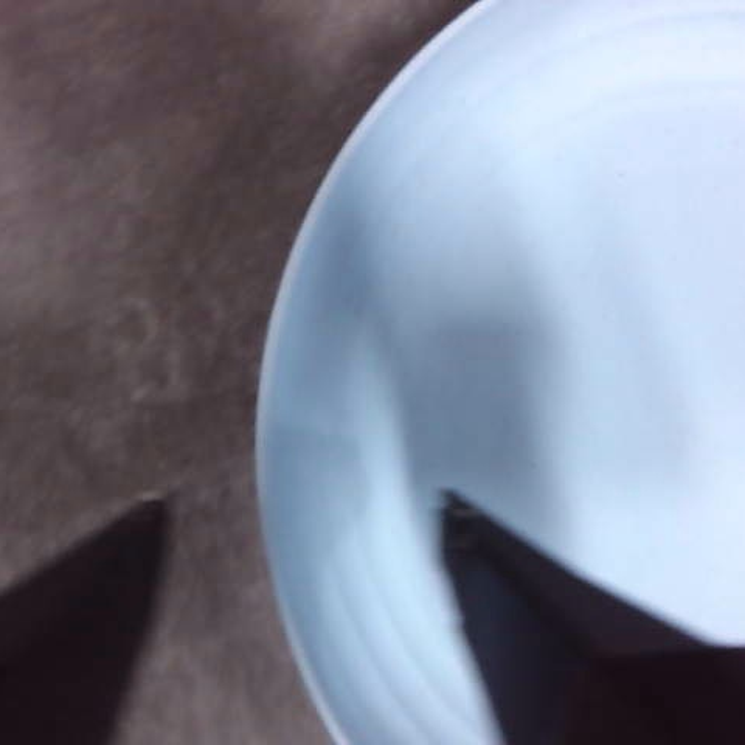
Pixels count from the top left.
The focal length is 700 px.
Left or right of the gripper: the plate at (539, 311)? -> right
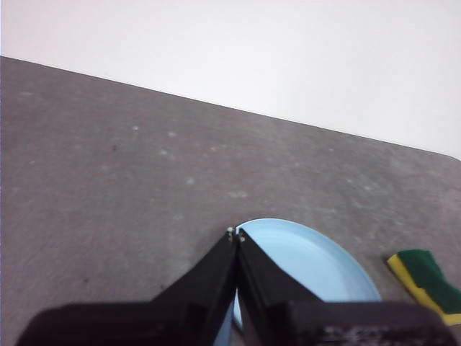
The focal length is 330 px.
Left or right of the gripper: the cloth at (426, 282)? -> right
